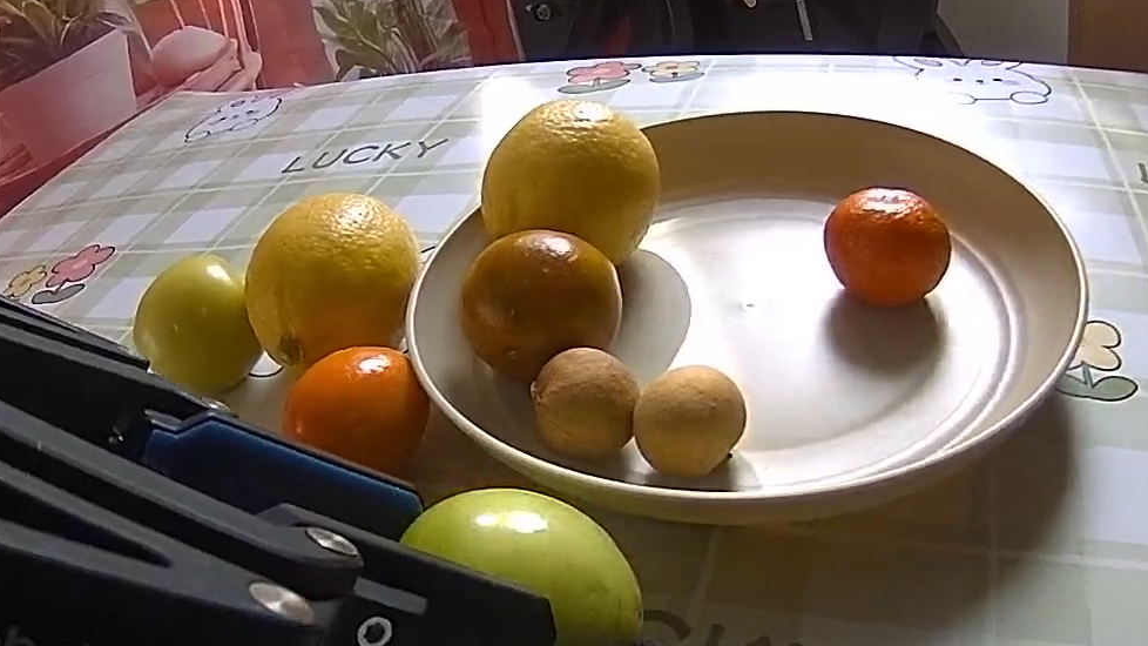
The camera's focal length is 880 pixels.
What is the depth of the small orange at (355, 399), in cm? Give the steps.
Actual size ≈ 3.7 cm
Edges: (299, 379), (427, 425)
Size in the image = √((427 − 299)² + (425 − 379)²) = 136 px
Depth = focal length × actual size / size in the image = 880 × 3.7 / 136 = 23.9 cm
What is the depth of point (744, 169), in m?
0.30
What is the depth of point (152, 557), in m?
0.08
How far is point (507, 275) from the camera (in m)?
0.23
